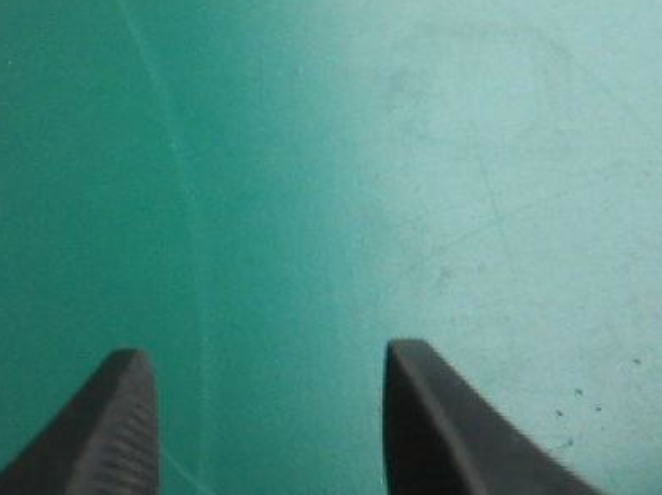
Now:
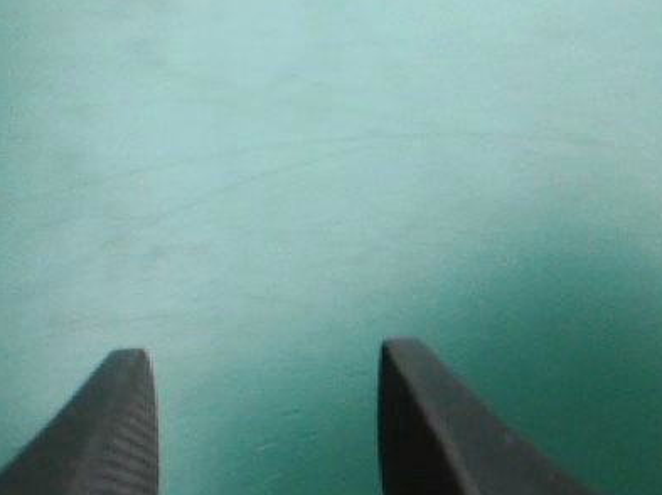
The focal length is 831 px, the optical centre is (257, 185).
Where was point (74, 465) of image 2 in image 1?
on the gripper
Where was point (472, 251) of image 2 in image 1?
out of view
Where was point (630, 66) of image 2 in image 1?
out of view
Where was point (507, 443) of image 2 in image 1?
on the gripper
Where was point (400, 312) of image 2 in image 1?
out of view
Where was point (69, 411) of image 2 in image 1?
on the gripper
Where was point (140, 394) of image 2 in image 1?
on the gripper
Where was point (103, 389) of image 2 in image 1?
on the gripper
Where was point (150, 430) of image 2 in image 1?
on the gripper
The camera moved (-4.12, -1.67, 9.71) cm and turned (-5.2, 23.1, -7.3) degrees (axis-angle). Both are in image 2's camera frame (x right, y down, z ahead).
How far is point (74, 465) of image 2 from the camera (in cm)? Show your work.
Same point in image 1: it moves with the camera, so can't triangulate
Estimated depth ≈ 8.5 cm
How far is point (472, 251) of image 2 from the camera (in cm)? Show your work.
Same point in image 1: out of view, so can't triangulate
Estimated depth ≈ 32.8 cm
